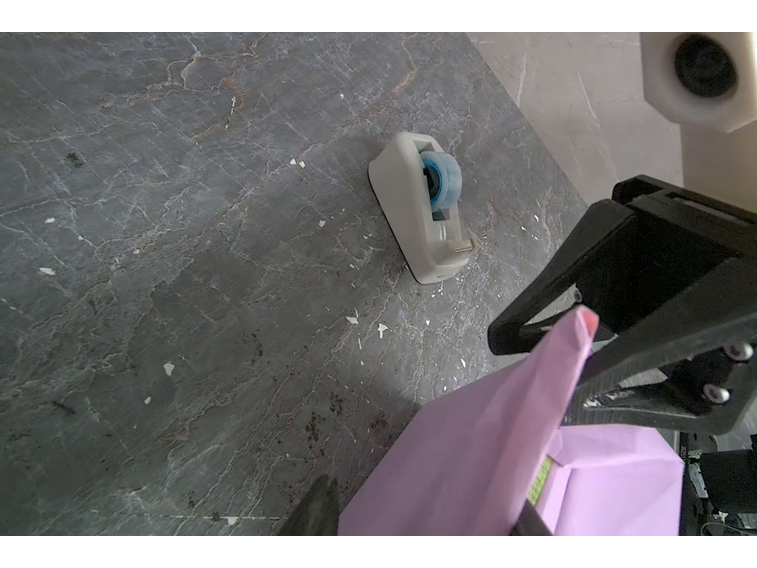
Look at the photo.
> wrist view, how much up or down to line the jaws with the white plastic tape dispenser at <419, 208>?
Jog 0.8in up.
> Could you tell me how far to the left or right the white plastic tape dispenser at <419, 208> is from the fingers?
Approximately 0.4in right.
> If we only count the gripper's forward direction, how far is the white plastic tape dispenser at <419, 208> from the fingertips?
8.9in in the pointing direction.
